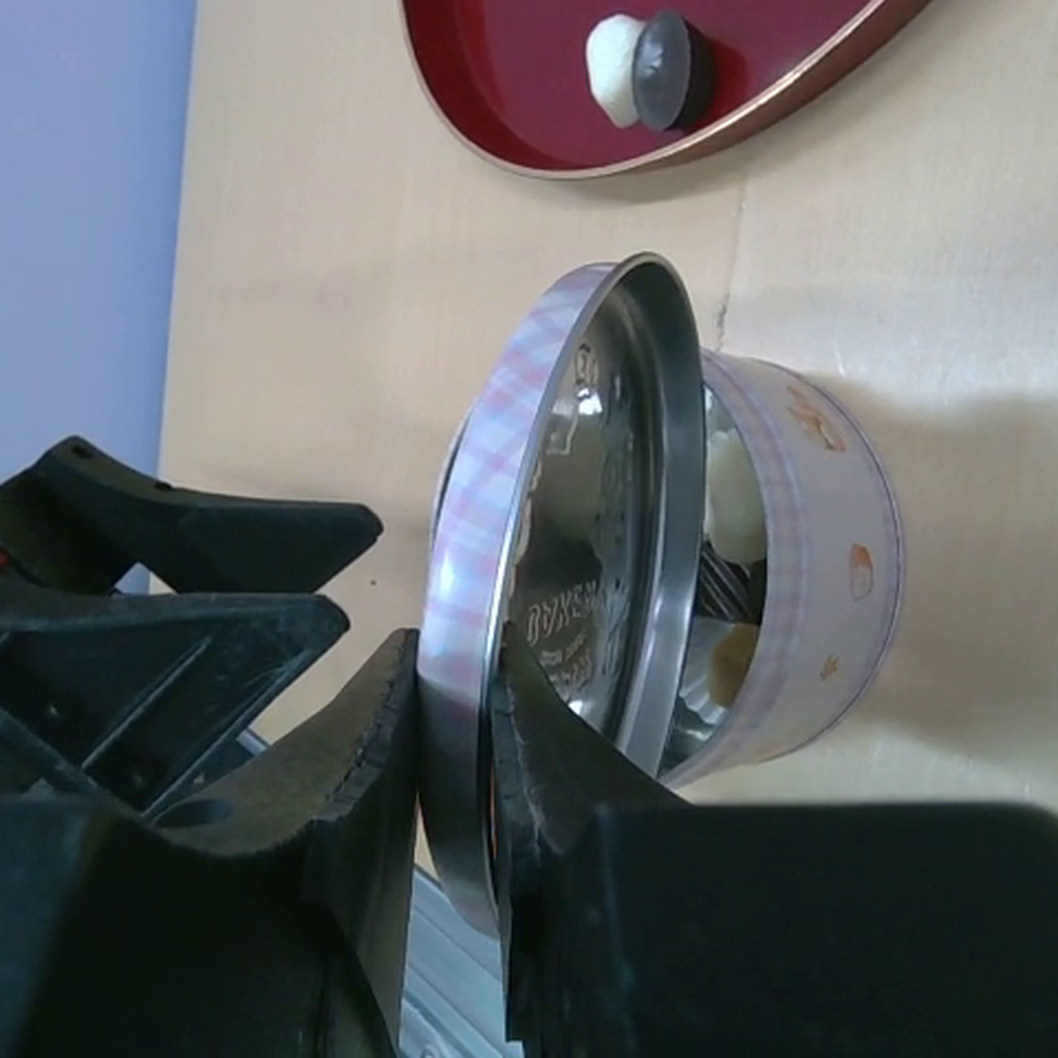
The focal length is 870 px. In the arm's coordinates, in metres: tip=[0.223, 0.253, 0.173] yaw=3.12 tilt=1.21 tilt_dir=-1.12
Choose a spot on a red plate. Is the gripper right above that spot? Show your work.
Red plate: at (501, 67)
Going straight down, the gripper lands at: (782, 639)
Error right in the image: about -0.137 m
Error up in the image: about 0.237 m
Image right, in the arm's axes = (cos(yaw), sin(yaw)) = (cos(3.12), sin(3.12)) = (-1.000, 0.022)
Image up, in the arm's axes = (-sin(yaw), cos(yaw)) = (-0.022, -1.000)
Move = error right * image right + error up * image up = -0.137 * (-1.000, 0.022) + 0.237 * (-0.022, -1.000) = (0.132, -0.240) m
Goal = tip + move = (0.223, 0.253) + (0.132, -0.240) = (0.355, 0.013) m
Distance to move = sqrt(0.132^2 + (-0.240)^2) = 0.274 m
Lined up (within 0.02 m)? 0.274 >= 0.02, so no
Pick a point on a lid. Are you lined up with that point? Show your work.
Lid: at (569, 501)
Going straight down, the gripper lands at: (782, 639)
Error right in the image: about -0.013 m
Error up in the image: about 0.031 m
Image right, in the arm's axes = (cos(yaw), sin(yaw)) = (cos(3.12), sin(3.12)) = (-1.000, 0.022)
Image up, in the arm's axes = (-sin(yaw), cos(yaw)) = (-0.022, -1.000)
Move = error right * image right + error up * image up = -0.013 * (-1.000, 0.022) + 0.031 * (-0.022, -1.000) = (0.012, -0.031) m
Goal = tip + move = (0.223, 0.253) + (0.012, -0.031) = (0.235, 0.222) m
Distance to move = sqrt(0.012^2 + (-0.031)^2) = 0.033 m
Lined up (within 0.02 m)? 0.033 >= 0.02, so no
